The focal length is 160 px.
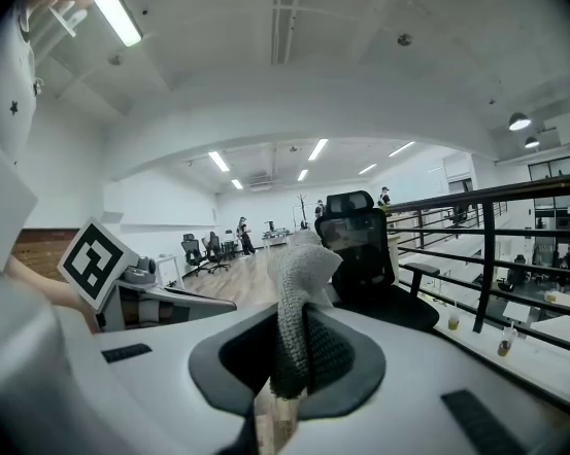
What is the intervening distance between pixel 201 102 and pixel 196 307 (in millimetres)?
2391

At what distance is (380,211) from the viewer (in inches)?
39.24

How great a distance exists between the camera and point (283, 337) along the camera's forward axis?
0.086 metres

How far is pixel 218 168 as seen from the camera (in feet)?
14.617

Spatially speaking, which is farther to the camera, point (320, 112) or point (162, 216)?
point (162, 216)

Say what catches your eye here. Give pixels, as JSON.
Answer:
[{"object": "cloth", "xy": [297, 295]}]

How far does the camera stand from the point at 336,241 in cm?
99.9

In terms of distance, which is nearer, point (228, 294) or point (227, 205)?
point (228, 294)

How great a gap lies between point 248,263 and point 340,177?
4.362 m

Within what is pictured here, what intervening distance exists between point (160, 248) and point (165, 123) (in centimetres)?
263.8

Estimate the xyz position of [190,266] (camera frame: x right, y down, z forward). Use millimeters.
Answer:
(-2760, 1120, 4094)

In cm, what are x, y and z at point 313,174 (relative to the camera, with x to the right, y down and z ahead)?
(102.5, -190.8, 533.9)

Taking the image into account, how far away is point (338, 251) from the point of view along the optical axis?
0.979 meters

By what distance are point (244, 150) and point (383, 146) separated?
4.252 m

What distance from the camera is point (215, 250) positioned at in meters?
3.979

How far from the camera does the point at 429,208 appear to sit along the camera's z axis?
83.2cm

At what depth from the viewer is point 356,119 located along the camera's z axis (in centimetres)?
177.8
